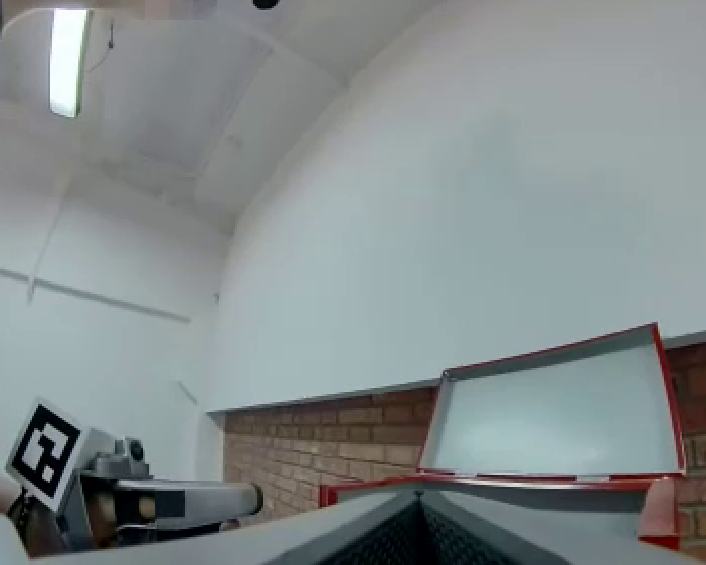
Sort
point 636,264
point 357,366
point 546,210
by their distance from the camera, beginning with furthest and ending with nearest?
point 357,366 → point 546,210 → point 636,264

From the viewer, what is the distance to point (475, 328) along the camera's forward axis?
524 mm

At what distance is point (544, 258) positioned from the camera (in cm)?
45.5

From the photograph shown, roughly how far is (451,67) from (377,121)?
0.365m

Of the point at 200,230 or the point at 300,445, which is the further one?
the point at 200,230

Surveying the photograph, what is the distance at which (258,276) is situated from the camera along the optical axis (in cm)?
175.7

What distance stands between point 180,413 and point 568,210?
2.496 meters

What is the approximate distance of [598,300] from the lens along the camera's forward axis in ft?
1.168

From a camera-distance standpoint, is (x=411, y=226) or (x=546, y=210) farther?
(x=411, y=226)

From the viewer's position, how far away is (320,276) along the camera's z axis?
1.110 meters

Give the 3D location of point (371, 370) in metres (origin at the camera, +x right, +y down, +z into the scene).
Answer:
(0.040, 0.217, 0.730)

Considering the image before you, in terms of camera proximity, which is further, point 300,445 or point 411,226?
point 300,445

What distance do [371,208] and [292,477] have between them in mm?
1095

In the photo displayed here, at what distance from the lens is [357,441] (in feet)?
2.865

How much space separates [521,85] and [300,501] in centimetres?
155.3

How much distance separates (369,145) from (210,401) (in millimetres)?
1883

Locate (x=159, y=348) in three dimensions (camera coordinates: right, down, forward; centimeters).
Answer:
(-144.6, 44.1, 214.0)

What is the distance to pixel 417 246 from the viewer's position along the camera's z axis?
2.415ft

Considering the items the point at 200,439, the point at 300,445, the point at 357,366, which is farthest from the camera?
the point at 200,439

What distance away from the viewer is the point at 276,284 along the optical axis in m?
1.466

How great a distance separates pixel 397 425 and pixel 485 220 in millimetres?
572

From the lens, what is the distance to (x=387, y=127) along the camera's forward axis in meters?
1.094

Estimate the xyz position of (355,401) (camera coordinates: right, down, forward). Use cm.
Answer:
(-0.3, 38.0, 94.1)
